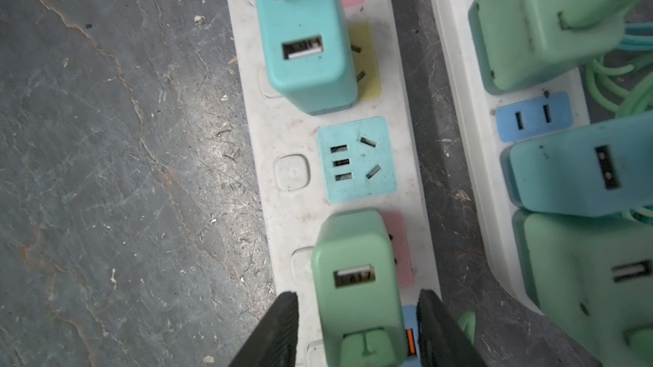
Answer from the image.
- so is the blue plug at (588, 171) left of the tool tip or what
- Nope.
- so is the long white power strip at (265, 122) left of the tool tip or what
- Yep.
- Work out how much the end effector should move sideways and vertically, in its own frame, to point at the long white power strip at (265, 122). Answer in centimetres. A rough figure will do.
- 5 cm left, then 4 cm up.
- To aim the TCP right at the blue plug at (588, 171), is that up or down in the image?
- Up.
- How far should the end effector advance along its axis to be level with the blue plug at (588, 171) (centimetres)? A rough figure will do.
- 1 cm.
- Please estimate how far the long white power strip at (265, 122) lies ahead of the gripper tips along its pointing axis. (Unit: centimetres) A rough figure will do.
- 6 cm.
